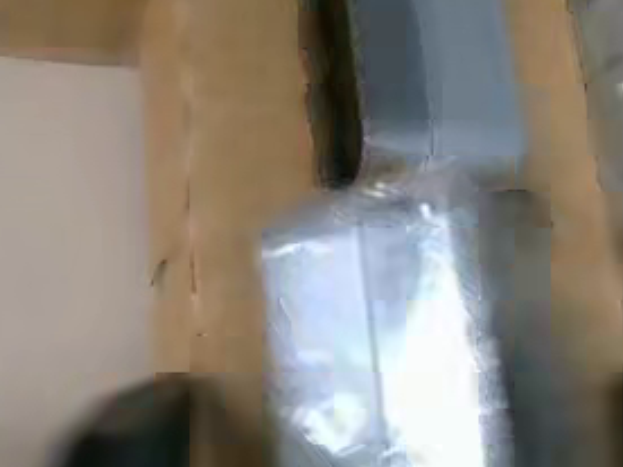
Q1. I'd like to know which is nearer the camera: the surface at (563, 294) or the surface at (369, 310).
A1. The surface at (369, 310) sits closer.

Q2. I'd like to know which is nearer the camera: the surface at (251, 46) or the surface at (118, 456).
A2. The surface at (118, 456) sits closer.

Q3. Give me the depth of the surface at (389, 366). Report lengths in millimetres.
A3. I'd say 89 mm.

Q4. please estimate depth for the surface at (457, 362)
Report lengths in millimetres.
A4. Around 88 mm.

